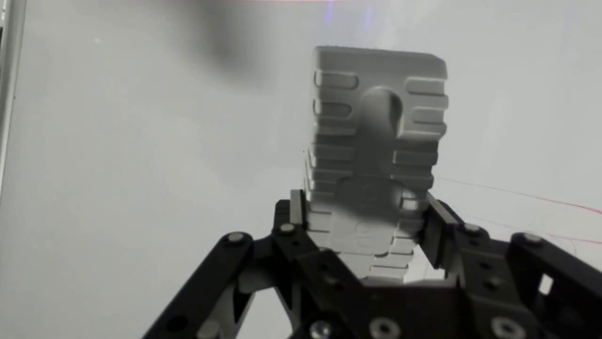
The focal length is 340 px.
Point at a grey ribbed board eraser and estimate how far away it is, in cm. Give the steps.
Position in the image: (379, 106)
Opposite edges: (305, 158), (431, 169)
Span in pixels = √((431 − 305)² + (169 − 158)²) = 126 px
True span ≈ 5.4 cm
Depth = focal length × true span ÷ span in pixels = 340 × 5.4 ÷ 126 = 14.6 cm
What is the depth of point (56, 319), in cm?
51.9
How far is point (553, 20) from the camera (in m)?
0.468
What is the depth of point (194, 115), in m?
0.474
